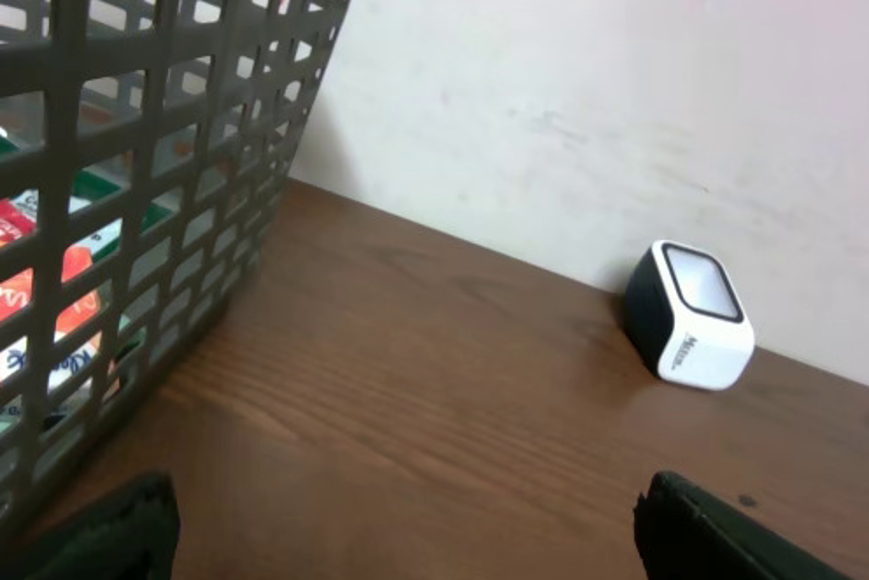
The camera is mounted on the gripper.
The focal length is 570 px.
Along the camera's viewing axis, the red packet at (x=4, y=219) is 29.4 cm out.
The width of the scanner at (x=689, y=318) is 12.4 cm.
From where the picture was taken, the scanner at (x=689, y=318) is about 48.7 cm away.
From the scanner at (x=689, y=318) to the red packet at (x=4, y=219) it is 49.6 cm.
